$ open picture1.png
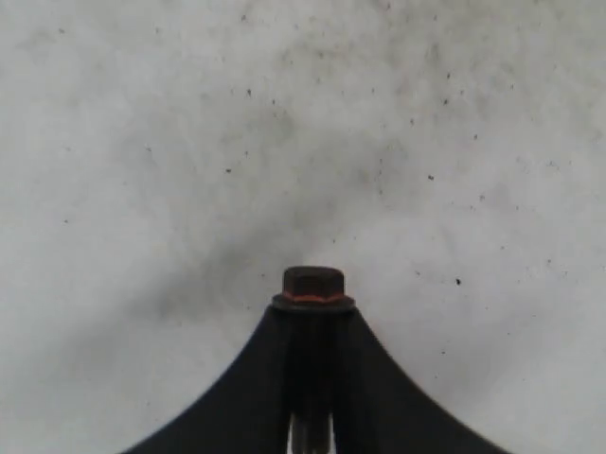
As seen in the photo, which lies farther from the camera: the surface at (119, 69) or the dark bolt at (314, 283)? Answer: The surface at (119, 69).
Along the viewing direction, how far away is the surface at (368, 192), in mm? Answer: ~160 mm.
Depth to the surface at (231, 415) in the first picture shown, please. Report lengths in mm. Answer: ~70 mm.
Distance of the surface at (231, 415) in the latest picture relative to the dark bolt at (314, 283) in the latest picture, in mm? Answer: ~43 mm.
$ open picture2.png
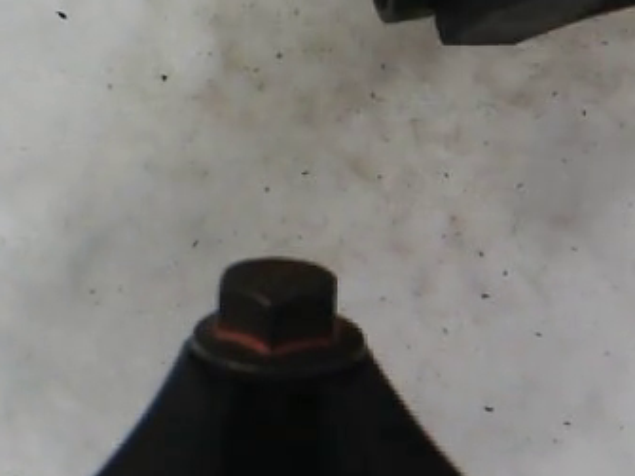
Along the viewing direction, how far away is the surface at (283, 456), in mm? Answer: ~105 mm.
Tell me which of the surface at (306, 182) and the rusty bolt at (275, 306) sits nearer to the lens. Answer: The rusty bolt at (275, 306).
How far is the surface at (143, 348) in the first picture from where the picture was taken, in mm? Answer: ~145 mm.
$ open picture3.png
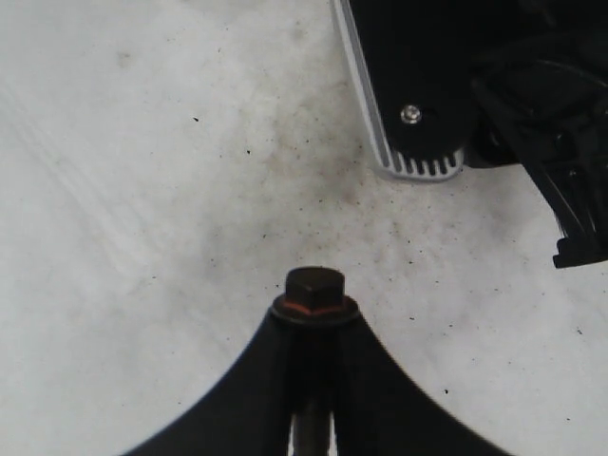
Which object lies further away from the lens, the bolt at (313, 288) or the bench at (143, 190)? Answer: The bench.
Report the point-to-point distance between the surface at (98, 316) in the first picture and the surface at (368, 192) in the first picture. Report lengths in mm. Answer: ~95 mm.
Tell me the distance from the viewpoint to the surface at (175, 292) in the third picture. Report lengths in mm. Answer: ~241 mm.
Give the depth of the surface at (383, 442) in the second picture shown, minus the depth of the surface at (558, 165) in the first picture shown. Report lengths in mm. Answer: -80 mm.
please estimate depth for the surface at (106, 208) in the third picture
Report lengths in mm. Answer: ~246 mm.
